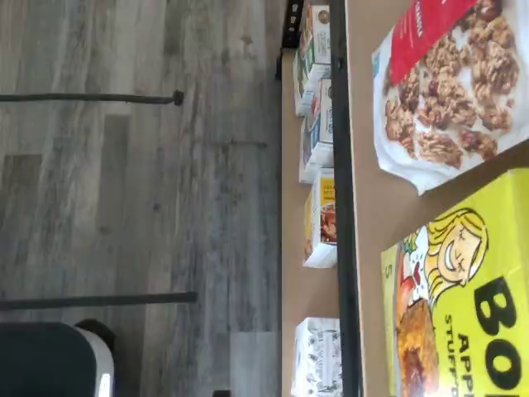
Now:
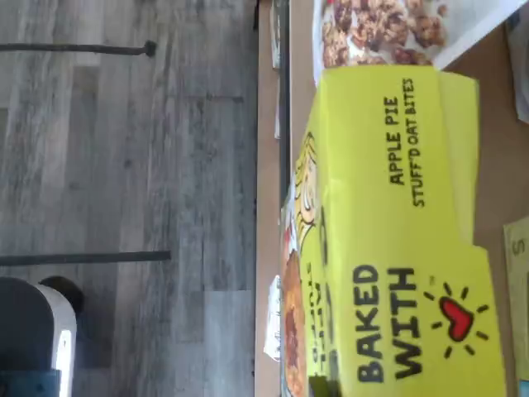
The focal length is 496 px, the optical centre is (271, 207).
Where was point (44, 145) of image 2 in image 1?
[76, 190]
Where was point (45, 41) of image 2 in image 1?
[78, 91]
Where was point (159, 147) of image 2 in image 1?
[187, 191]
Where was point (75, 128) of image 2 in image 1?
[106, 174]
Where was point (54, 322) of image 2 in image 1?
[96, 367]
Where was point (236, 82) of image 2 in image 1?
[260, 129]
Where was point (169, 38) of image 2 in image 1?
[196, 88]
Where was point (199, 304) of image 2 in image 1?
[225, 346]
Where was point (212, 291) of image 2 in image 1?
[237, 333]
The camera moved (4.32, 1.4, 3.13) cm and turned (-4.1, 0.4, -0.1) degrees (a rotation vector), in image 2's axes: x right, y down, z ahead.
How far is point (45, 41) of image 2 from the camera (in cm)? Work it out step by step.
Same point in image 1: (78, 91)
Lens distortion: small
With the camera's turn undone = (78, 91) rotated by (4.1, -0.4, 0.1) degrees = (70, 52)
Shift in x = 70 - 45 = 25 px
Pixels from centre = 70 - 271 = -201 px
Depth = (focal length * move right - pixels from centre * move ahead) / shift = (496 * 4.32 - (-201) * 3.13) / 25 = (2142.72 - (-629.13)) / 25 = 2771.85 / 25 = 110.9 cm
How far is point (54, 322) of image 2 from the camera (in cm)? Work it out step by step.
Same point in image 1: (96, 367)
Lens distortion: small
With the camera's turn undone = (96, 367) rotated by (4.1, -0.4, 0.1) degrees = (95, 329)
Shift in x = 95 - 54 = 41 px
Pixels from centre = 95 - 271 = -176 px
Depth = (focal length * move right - pixels from centre * move ahead) / shift = (496 * 4.32 - (-176) * 3.13) / 41 = (2142.72 - (-550.88)) / 41 = 2693.6 / 41 = 65.7 cm
